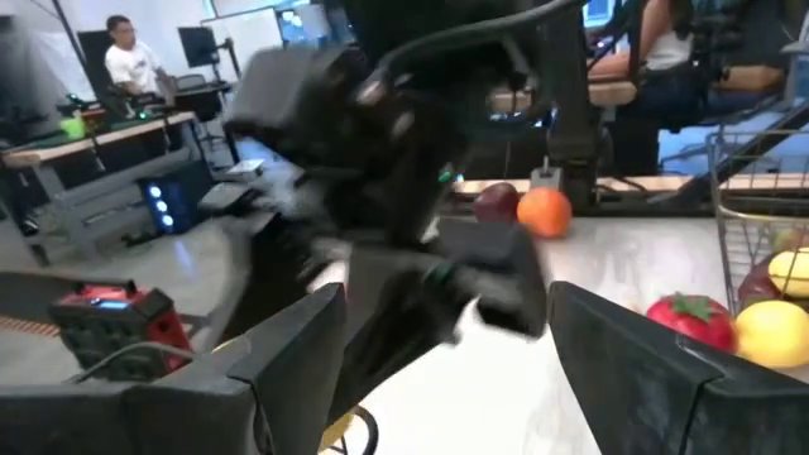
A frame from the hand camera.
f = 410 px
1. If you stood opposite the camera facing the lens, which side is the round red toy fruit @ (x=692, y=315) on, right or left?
left
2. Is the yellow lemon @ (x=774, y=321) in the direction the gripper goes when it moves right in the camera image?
yes
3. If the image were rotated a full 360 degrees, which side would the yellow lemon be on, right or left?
right
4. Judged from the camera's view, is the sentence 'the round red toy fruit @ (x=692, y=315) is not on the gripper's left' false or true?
true
